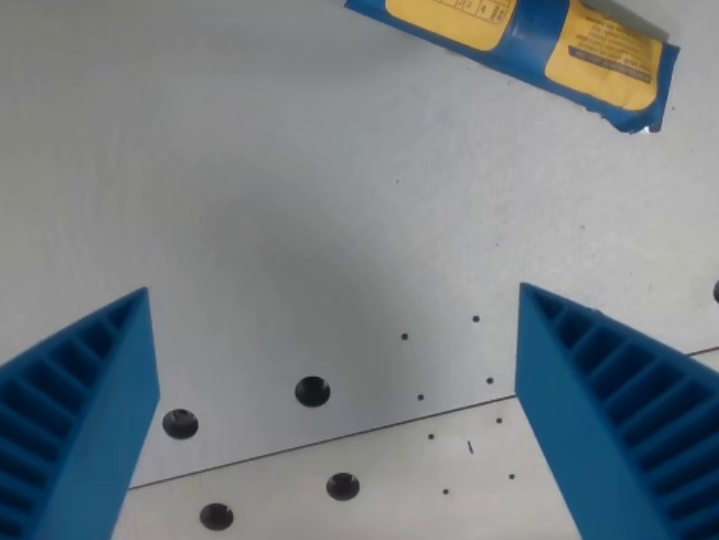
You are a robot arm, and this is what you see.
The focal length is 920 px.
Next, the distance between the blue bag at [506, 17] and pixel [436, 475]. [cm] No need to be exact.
roughly 24 centimeters

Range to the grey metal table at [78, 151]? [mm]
It's about 414 millimeters away.

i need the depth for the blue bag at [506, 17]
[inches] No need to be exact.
Around 14 inches.

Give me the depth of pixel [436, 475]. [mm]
About 484 millimeters.

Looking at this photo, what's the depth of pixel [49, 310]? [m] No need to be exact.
It's 0.44 meters away.

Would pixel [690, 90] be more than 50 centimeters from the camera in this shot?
No.

